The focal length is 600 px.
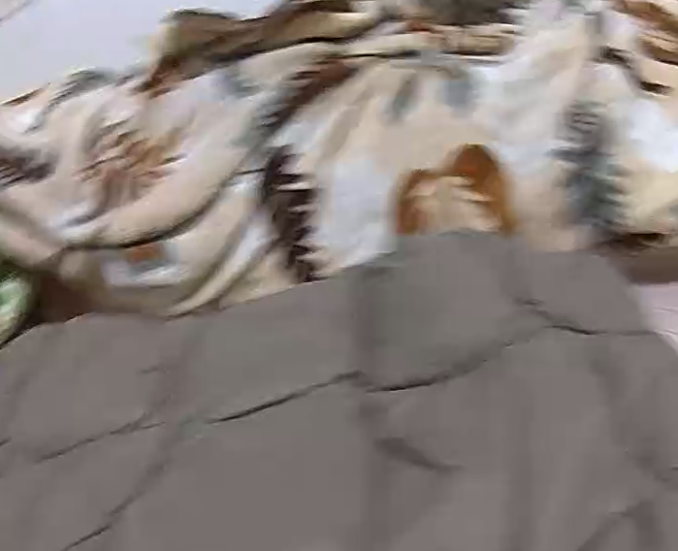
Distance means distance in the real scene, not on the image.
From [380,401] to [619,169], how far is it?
0.34 metres

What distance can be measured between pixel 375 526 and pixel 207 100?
531mm

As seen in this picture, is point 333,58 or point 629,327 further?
point 333,58

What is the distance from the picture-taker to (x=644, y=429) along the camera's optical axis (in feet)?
0.62

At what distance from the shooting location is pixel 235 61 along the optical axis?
2.046 feet

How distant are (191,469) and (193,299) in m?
0.35

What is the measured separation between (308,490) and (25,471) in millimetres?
147

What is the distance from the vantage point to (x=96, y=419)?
0.26 meters

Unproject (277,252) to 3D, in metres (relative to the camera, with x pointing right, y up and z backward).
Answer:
(-0.055, 0.022, -0.541)

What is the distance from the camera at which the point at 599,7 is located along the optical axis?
0.56 m

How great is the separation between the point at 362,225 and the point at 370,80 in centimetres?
14.8

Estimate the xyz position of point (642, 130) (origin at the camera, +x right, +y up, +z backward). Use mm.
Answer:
(258, 143, -471)

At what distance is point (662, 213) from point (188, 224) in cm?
41.0

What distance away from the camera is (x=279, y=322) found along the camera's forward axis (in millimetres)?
287

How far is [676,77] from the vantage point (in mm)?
510

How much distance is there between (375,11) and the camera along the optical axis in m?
0.60

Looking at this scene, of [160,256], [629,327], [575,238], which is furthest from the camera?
[160,256]

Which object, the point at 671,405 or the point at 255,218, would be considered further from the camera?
the point at 255,218

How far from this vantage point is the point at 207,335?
0.29 meters

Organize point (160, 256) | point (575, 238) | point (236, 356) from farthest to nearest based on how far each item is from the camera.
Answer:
point (160, 256) → point (575, 238) → point (236, 356)

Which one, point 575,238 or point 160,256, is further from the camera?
point 160,256

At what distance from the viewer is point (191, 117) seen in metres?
0.61

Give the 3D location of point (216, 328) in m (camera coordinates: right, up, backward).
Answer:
(-0.061, -0.025, -0.296)
